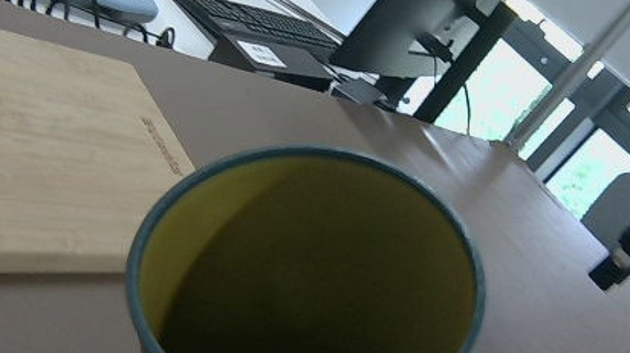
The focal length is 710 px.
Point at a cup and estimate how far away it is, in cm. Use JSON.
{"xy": [306, 289], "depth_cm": 21.5}
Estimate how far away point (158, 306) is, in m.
0.185
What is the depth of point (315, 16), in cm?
175.1
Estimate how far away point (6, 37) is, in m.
0.565
